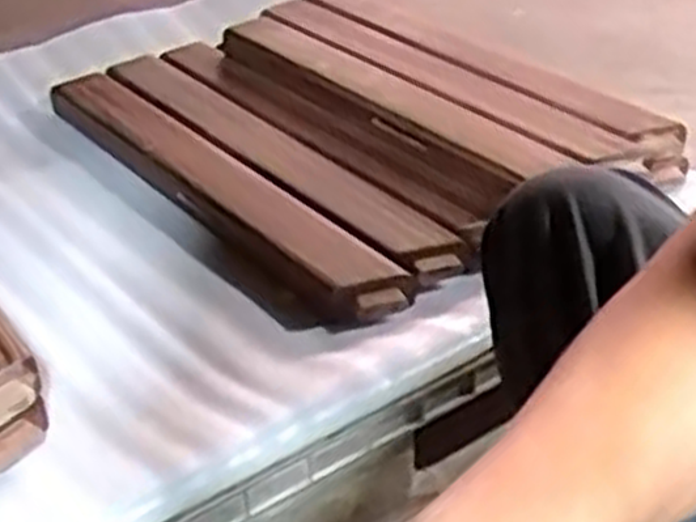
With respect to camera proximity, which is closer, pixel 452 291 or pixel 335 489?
pixel 335 489

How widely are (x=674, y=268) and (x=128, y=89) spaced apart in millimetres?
1107

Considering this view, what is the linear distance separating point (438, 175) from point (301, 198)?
0.513ft

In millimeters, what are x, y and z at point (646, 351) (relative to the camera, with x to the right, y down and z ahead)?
(110, 33, 378)

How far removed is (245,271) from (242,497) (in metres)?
0.319

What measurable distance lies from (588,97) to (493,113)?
11.7 centimetres

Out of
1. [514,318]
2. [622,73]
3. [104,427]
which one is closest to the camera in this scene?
[514,318]

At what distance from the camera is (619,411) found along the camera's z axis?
0.361 m

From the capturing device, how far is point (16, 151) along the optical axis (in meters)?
1.380

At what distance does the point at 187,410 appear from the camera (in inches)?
34.62

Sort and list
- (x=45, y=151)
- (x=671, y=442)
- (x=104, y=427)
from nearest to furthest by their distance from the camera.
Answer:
(x=671, y=442), (x=104, y=427), (x=45, y=151)

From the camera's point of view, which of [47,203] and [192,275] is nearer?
[192,275]

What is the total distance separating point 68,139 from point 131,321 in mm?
492

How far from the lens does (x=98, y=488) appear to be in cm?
79.1

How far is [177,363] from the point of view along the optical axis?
3.088ft

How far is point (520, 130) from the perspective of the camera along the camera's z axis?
1204 millimetres

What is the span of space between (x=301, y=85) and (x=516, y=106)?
29.0 centimetres

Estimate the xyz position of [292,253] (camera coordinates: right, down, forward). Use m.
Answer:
(-0.058, -0.008, 1.100)

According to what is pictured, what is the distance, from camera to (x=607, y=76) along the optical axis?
205.7cm

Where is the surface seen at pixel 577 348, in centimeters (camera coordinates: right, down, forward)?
(8.9, 3.4, 39.8)

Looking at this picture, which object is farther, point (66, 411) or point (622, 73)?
point (622, 73)

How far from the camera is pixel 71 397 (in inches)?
35.02

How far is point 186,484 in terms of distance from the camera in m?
0.791
